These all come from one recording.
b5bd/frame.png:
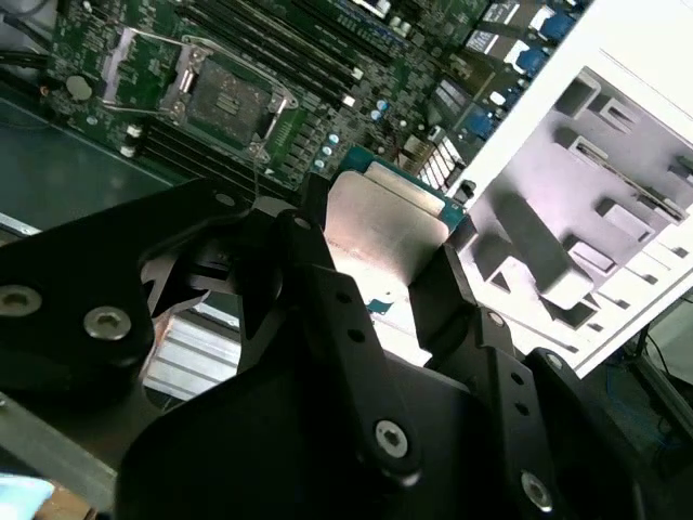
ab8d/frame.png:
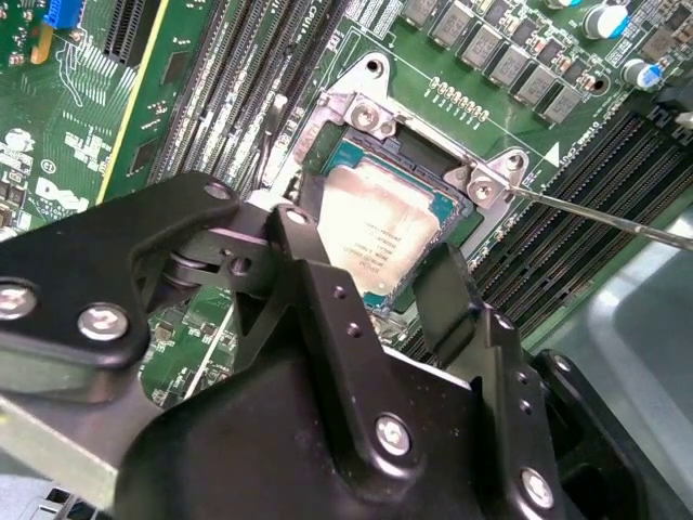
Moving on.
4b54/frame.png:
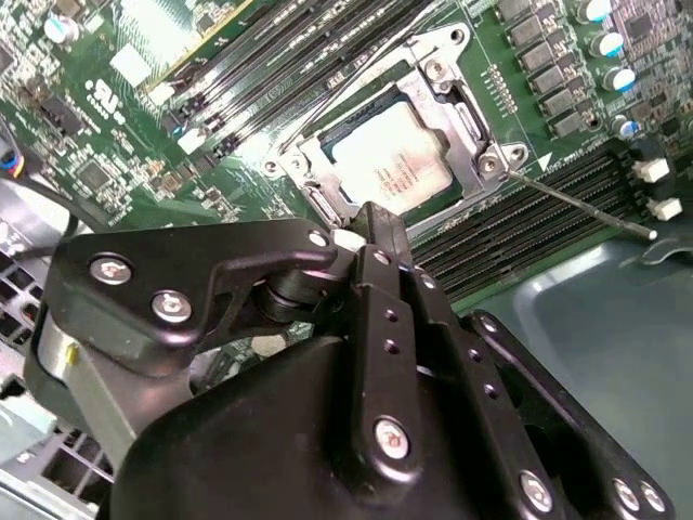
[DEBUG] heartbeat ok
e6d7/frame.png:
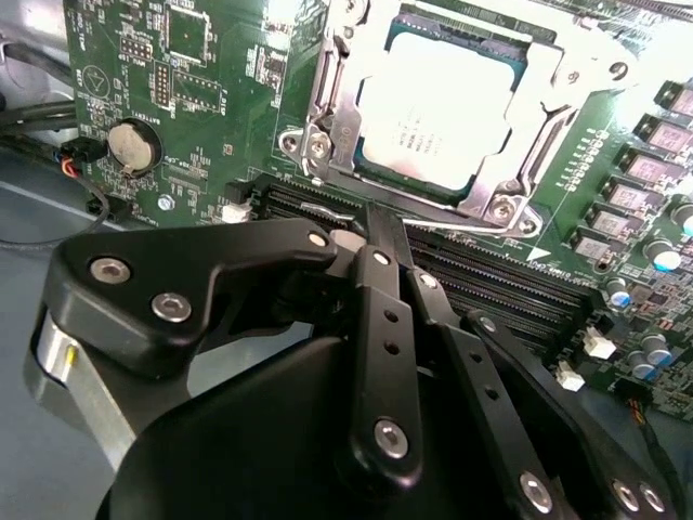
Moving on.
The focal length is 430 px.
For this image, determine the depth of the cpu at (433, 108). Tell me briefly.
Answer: Roughly 139 millimeters from the viewpoint.
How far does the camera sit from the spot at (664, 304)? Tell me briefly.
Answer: I'd say 163 millimeters.
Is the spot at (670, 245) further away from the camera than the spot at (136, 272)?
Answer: yep
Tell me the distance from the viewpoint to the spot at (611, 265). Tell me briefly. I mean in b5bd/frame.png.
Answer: Roughly 444 millimeters from the viewpoint.
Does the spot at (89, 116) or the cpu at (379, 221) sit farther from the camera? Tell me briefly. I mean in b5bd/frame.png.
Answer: The spot at (89, 116), by depth.
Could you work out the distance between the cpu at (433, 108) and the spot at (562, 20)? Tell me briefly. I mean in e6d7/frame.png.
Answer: 43 millimeters
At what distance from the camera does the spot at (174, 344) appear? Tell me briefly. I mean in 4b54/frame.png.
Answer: Approximately 69 millimeters.
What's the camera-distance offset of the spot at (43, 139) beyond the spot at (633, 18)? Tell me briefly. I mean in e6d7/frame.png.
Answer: Close to 97 millimeters.
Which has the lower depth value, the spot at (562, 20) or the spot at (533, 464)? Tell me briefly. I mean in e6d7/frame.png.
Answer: The spot at (533, 464) is nearer the lens.
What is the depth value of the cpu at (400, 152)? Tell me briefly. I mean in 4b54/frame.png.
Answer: Roughly 183 millimeters from the viewpoint.
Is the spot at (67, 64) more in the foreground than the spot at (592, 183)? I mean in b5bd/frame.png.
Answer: yep
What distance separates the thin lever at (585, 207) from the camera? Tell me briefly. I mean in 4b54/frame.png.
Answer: I'd estimate 147 millimeters.
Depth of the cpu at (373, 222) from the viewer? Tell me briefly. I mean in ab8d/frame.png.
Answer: That's 149 millimeters.
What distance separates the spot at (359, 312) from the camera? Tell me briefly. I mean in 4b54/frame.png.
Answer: It's about 94 millimeters away.
